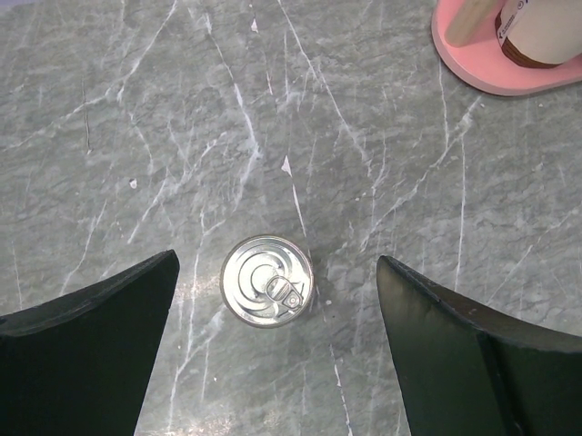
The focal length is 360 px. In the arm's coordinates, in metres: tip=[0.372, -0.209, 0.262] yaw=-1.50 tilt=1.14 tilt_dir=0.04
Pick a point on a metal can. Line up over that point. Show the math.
Metal can: at (267, 282)
Going straight down, the gripper lands at: (271, 287)
Error right in the picture ≈ -0.003 m
Error up in the picture ≈ 0.004 m
Picture right, in the arm's axes = (cos(yaw), sin(yaw)) = (cos(-1.50), sin(-1.50)) = (0.071, -0.997)
Picture up, in the arm's axes = (-sin(yaw), cos(yaw)) = (0.997, 0.071)
Move = error right × picture right + error up × picture up = -0.003 × (0.071, -0.997) + 0.004 × (0.997, 0.071) = (0.004, 0.003) m
New position = tip + move = (0.372, -0.209) + (0.004, 0.003) = (0.376, -0.206) m
Length of the move = √(0.004² + 0.003²) = 0.005 m
Already lined up (within 0.02 m)? 0.005 < 0.02, so yes
